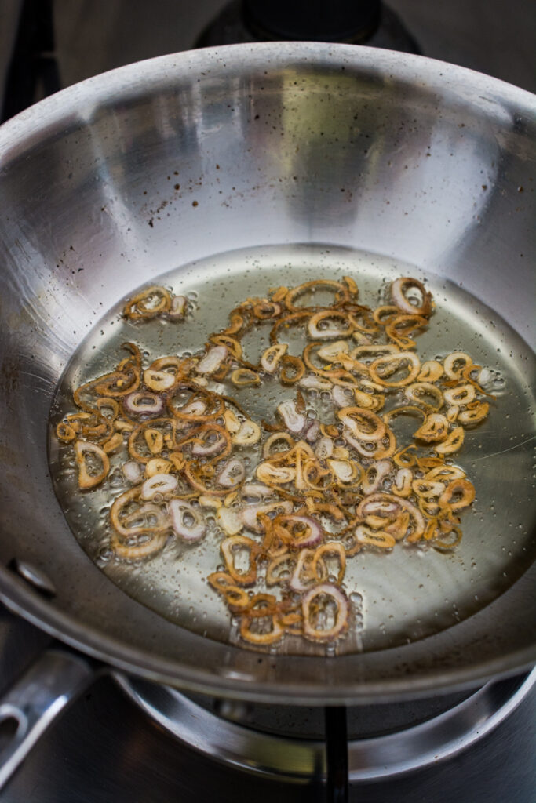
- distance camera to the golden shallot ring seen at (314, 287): 19 inches
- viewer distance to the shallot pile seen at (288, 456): 17 inches
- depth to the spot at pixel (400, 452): 17 inches
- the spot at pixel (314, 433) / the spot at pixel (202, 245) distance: 4 inches
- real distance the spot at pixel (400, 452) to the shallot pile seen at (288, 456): 2 inches
